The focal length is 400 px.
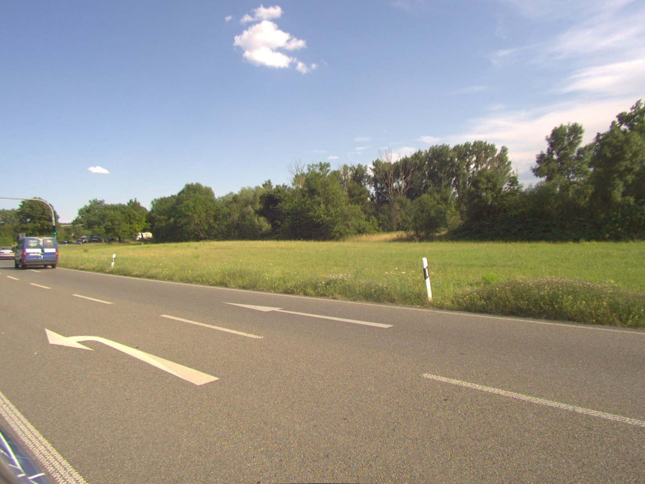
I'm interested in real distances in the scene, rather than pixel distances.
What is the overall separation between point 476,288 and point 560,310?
92.0 inches

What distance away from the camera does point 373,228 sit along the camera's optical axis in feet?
230

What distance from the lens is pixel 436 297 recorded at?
28.8 feet

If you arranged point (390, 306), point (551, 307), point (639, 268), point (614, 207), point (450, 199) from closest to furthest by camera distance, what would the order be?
point (551, 307), point (390, 306), point (639, 268), point (614, 207), point (450, 199)

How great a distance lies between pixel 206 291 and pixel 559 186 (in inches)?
1748

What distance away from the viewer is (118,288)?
14315 mm

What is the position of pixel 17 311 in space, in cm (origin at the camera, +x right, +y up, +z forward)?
(-731, -161, 966)

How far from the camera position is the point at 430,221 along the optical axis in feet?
157

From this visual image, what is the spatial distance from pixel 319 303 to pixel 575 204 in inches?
1415

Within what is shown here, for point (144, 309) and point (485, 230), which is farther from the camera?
point (485, 230)

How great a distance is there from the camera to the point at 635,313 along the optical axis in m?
6.76

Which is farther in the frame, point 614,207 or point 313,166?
point 313,166

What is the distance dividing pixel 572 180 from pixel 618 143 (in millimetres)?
5535

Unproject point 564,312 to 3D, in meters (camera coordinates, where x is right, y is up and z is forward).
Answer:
(4.31, -1.22, 7.18)

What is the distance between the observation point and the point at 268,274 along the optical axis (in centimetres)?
1521

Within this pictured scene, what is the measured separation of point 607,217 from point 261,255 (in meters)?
29.0

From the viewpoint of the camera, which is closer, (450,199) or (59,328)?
(59,328)

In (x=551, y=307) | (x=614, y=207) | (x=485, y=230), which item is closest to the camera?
(x=551, y=307)

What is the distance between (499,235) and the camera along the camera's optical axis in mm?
41755

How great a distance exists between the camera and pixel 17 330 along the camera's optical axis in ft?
23.9

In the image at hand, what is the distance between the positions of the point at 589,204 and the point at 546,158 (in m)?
10.1

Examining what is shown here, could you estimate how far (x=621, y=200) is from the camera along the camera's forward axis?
33.2 m

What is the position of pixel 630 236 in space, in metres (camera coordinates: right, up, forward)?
(24.77, 0.38, 32.36)
